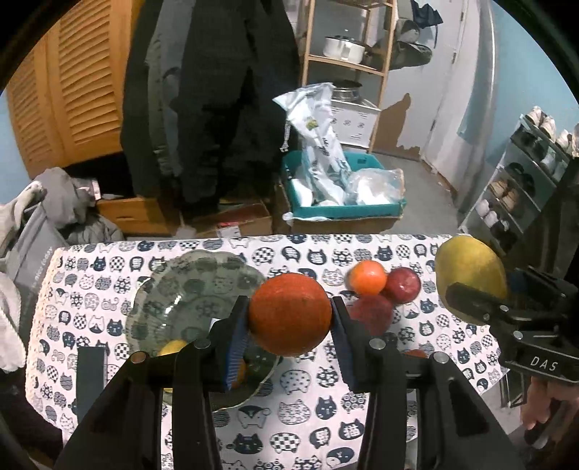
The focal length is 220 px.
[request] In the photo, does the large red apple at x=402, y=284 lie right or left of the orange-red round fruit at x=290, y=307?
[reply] right
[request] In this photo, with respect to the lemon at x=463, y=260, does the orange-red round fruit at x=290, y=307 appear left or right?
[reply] left
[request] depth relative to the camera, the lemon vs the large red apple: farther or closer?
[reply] closer
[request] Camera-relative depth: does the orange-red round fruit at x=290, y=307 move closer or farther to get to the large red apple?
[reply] farther
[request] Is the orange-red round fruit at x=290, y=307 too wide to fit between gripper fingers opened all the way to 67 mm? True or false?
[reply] False
